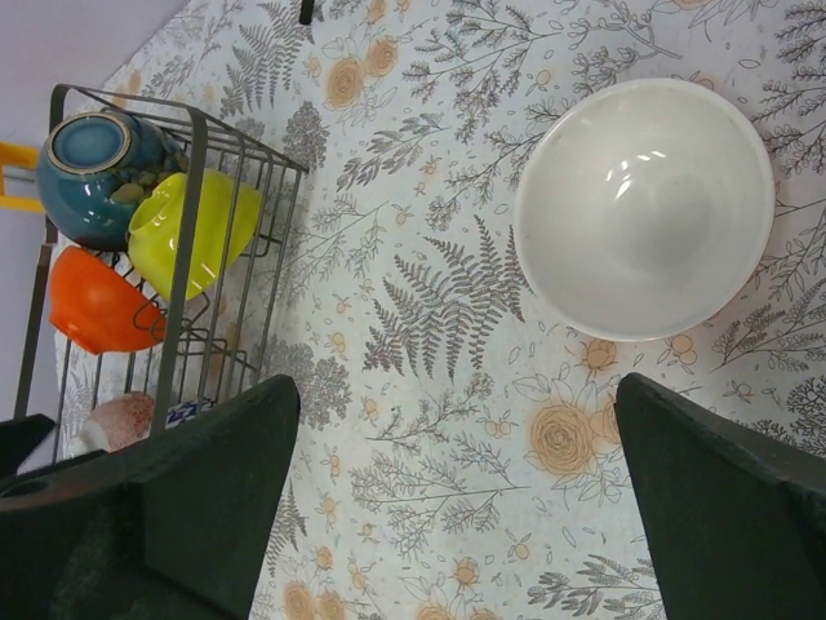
Input: If you covered the right half of this photo with your hand, would most of the orange bowl at x=98, y=304 still be visible?
Output: yes
Input: Is a rightward sweep from the image centre the one that risks meeting the yellow-green bowl at x=155, y=220?
Output: no
